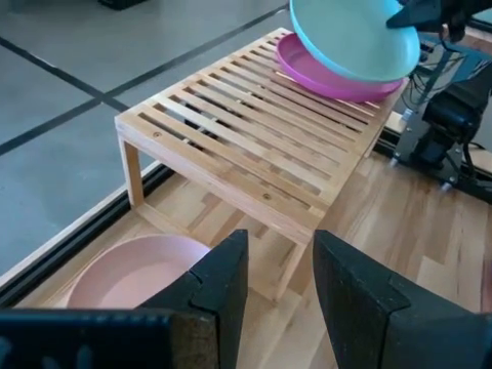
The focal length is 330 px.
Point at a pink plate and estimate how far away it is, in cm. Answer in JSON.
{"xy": [311, 75], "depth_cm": 48.1}
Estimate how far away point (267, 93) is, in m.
0.45
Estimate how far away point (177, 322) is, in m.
0.04
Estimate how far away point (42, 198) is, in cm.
150.6
